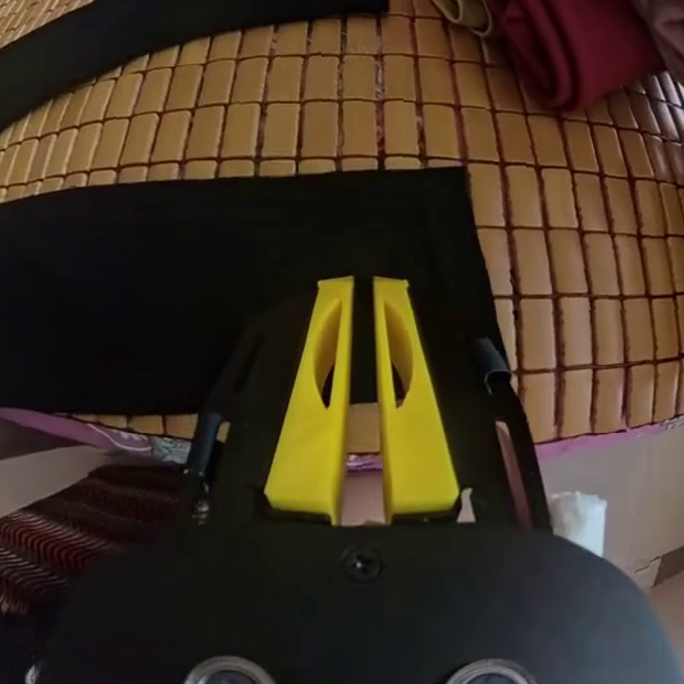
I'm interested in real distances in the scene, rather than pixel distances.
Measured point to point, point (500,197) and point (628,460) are ninety-six centimetres apart.
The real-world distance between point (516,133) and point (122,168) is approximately twenty-eight centimetres.
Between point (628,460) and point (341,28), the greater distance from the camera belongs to point (628,460).
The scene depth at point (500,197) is twenty centimetres.
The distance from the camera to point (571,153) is twenty centimetres.
